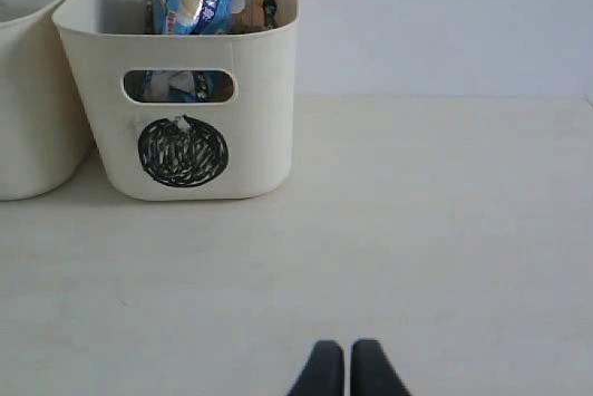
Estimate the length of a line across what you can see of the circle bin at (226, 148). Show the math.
Actual size ≈ 15.7 cm
Edges: (80, 93), (293, 93)
Size in the image = 293 - 80 = 213 px
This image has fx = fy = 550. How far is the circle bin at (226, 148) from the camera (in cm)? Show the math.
Distance = focal length * actual size / size in the image = 550 * 15.7 / 213 = 40.5 cm
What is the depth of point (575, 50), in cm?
64.3
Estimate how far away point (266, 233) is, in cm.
43.5
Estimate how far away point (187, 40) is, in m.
0.374
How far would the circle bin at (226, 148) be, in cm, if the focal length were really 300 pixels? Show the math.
Distance = focal length * actual size / size in the image = 300 * 15.7 / 213 = 22.1 cm
